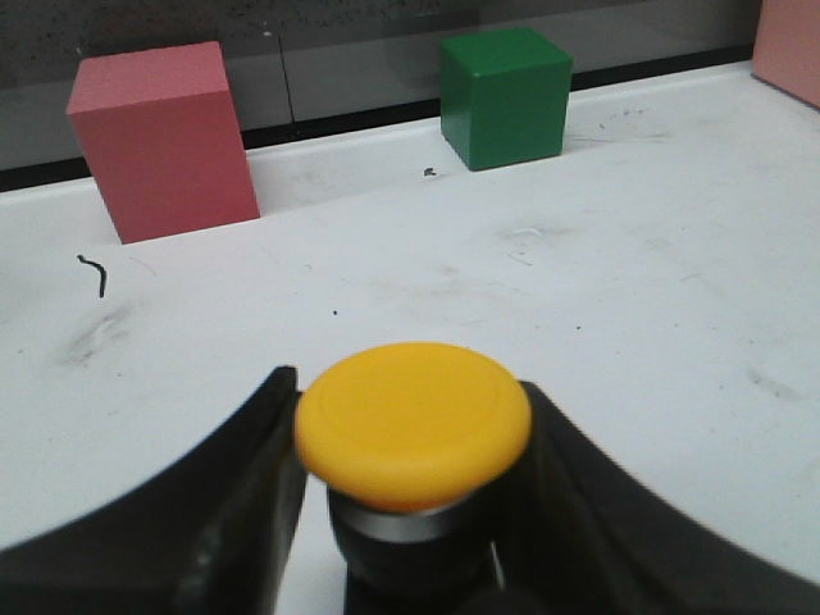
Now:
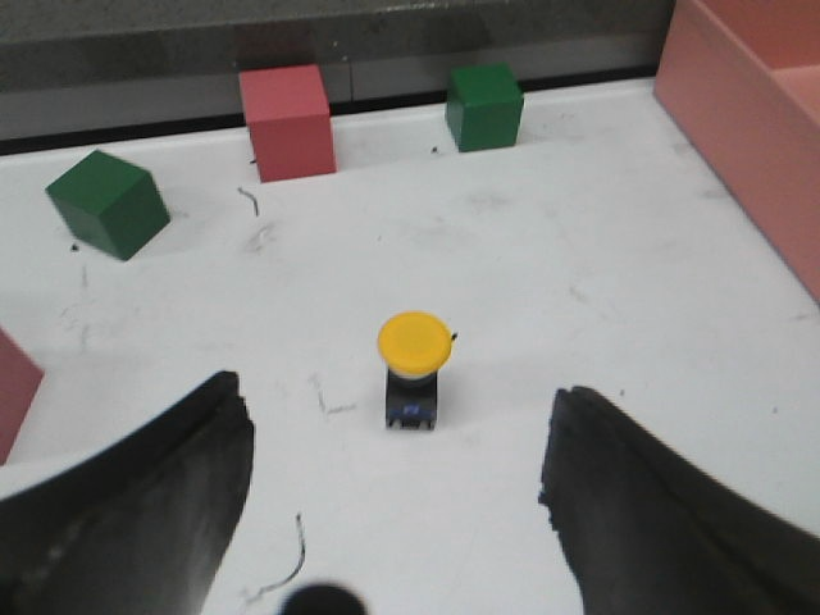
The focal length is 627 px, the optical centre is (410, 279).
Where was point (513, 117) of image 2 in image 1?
[556, 98]
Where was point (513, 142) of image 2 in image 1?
[557, 150]
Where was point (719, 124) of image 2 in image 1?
out of view
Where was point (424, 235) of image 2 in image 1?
[424, 299]
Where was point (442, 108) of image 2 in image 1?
[437, 121]
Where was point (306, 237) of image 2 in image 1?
[191, 325]
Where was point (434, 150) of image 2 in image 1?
[429, 172]
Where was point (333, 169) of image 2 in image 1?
[255, 213]
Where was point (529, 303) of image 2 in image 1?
[672, 412]
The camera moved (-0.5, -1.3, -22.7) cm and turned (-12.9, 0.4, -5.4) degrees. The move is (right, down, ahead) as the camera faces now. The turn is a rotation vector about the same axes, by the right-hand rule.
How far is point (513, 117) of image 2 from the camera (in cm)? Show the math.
In image 1: (556, 98)
Lens distortion: small
Without the rotation = (556, 98) rotated by (12.9, -0.4, 5.4) degrees = (590, -51)
Parallax in y = -51 - 117 = -168 px
Pixels from centre = -51 - 279 = -330 px
Depth = (focal length * move down - pixels from centre * move ahead) / parallax = (627 * (-1.3) - (-330) * (-22.7)) / (-168) = (-815.1 - 7491) / (-168) = -8306.1 / (-168) = 49.4 cm
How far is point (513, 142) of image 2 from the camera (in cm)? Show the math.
In image 1: (557, 150)
Lens distortion: small
Without the rotation = (557, 150) rotated by (12.9, -0.4, 5.4) degrees = (582, 9)
Parallax in y = 9 - 142 = -133 px
Pixels from centre = 9 - 279 = -270 px
Depth = (focal length * move down - pixels from centre * move ahead) / parallax = (627 * (-1.3) - (-270) * (-22.7)) / (-133) = (-815.1 - 6129) / (-133) = -6944.1 / (-133) = 52.2 cm
